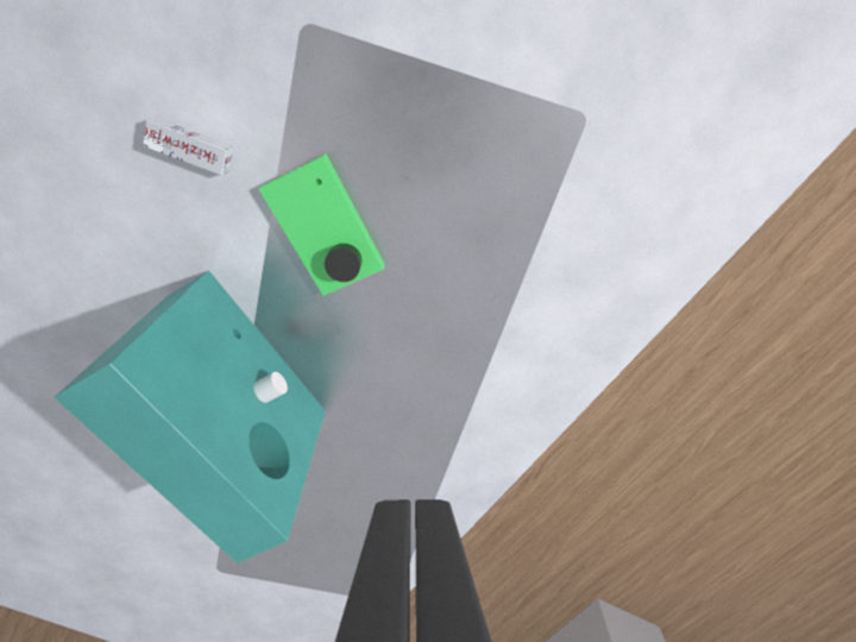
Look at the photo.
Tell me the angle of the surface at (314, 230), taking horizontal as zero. About 0 deg
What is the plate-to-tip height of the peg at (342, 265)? About 14 mm
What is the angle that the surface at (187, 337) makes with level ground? About 90 deg
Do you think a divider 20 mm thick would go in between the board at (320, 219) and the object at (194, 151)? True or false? True
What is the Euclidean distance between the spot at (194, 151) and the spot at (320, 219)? About 106 mm
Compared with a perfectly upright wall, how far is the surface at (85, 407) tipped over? About 90 deg
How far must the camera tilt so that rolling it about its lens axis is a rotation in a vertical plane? About 63 deg
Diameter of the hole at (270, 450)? About 48 mm
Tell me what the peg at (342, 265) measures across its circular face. About 30 mm
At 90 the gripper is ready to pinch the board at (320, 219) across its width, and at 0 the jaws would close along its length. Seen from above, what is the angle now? About 65 deg
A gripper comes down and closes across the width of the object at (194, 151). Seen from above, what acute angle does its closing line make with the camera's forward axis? About 21 deg
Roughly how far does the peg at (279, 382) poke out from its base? About 18 mm
